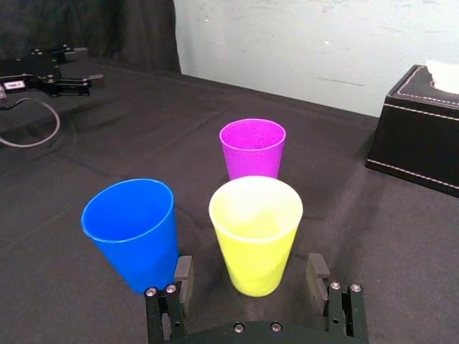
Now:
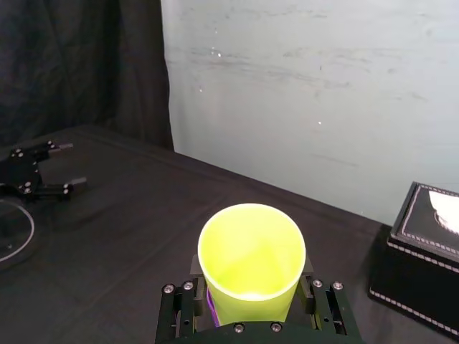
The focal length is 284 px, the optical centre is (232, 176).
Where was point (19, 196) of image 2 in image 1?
[43, 87]
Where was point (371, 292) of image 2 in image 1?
[368, 160]
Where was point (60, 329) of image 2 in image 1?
[93, 192]
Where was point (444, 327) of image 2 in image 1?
[430, 179]
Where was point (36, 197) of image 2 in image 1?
[59, 88]
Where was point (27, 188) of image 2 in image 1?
[50, 78]
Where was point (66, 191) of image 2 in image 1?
[85, 84]
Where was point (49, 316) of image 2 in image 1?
[82, 184]
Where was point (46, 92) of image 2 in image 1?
[53, 20]
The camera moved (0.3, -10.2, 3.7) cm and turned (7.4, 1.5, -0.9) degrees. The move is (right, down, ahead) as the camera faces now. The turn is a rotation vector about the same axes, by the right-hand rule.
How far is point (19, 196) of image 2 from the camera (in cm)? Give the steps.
Same point in image 1: (43, 87)
Lens distortion: small
With the camera's turn undone = (43, 87) rotated by (-7.4, -1.5, 0.9) degrees = (40, 122)
Disparity in y = 122 - 196 = -74 px
Pixels from centre = 122 - 176 = -54 px
Depth = (focal length * move down - pixels from centre * move ahead) / disparity = (284 * (-10.2) - (-54) * 3.7) / (-74) = (-2896.8 - (-199.8)) / (-74) = -2697 / (-74) = 36.4 cm
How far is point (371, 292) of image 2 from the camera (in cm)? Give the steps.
Same point in image 1: (368, 160)
Lens distortion: small
With the camera's turn undone = (368, 160) rotated by (-7.4, -1.5, 0.9) degrees = (359, 199)
Disparity in y = 199 - 292 = -93 px
Pixels from centre = 199 - 176 = 23 px
Depth = (focal length * move down - pixels from centre * move ahead) / disparity = (284 * (-10.2) - 23 * 3.7) / (-93) = (-2896.8 - 85.1) / (-93) = -2981.9 / (-93) = 32.1 cm
